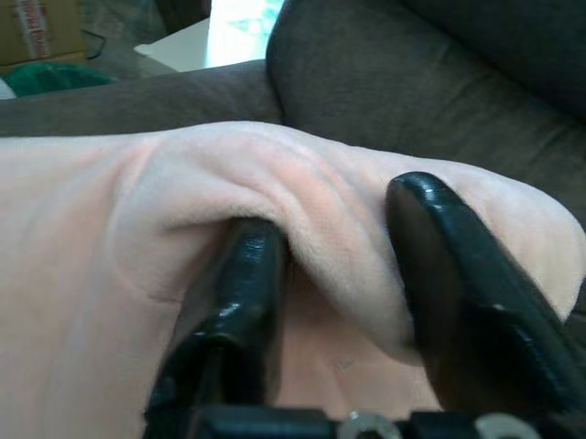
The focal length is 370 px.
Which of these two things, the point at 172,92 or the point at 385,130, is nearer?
the point at 385,130

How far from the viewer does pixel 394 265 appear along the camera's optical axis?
0.261ft

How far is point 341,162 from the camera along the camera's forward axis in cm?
9.5

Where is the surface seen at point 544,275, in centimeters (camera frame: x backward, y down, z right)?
(-10.2, 1.8, 7.0)

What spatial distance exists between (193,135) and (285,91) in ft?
1.612

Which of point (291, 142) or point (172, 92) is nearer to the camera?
point (291, 142)

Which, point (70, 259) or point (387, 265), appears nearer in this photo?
point (387, 265)

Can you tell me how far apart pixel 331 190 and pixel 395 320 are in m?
0.029

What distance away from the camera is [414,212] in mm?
75

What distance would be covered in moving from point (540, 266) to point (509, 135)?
36.2 cm

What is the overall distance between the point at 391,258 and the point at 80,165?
9.5 cm

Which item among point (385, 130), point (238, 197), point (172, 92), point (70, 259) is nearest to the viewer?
point (238, 197)

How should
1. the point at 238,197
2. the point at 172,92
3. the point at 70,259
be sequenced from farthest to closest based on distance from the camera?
the point at 172,92 → the point at 70,259 → the point at 238,197

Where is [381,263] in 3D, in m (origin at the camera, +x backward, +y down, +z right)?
(-0.077, 0.011, 0.019)

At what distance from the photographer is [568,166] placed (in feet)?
1.258

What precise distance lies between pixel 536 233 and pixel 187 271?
0.093 m

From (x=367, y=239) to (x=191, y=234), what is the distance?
0.037 m

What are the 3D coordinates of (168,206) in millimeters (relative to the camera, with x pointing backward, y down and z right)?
(-76, -1, -25)

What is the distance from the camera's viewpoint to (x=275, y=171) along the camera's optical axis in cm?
7.7

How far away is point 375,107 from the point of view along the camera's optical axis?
469 mm

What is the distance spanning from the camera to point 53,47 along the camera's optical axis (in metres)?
0.955

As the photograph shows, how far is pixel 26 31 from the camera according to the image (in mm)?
900

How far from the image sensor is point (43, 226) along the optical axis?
10.4cm
